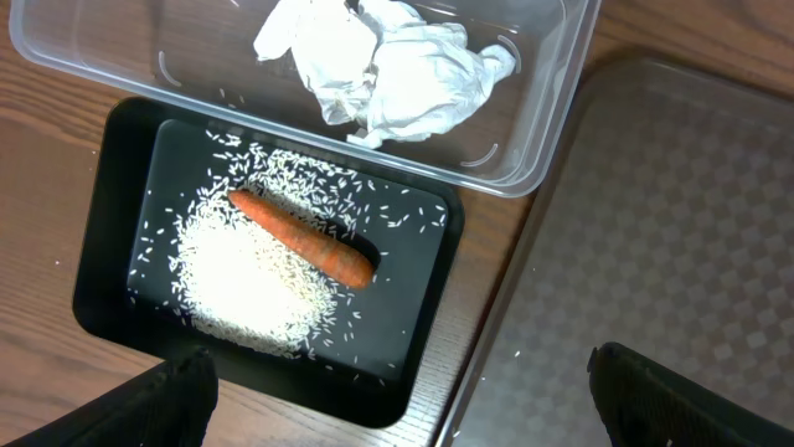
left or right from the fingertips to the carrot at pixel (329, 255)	left
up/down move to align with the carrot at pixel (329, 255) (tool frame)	down: 8.1 centimetres
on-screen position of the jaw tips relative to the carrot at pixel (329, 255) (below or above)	below
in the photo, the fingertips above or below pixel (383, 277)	below
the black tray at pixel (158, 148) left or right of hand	left
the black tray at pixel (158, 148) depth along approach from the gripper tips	25.5 centimetres
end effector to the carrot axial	18.9 centimetres
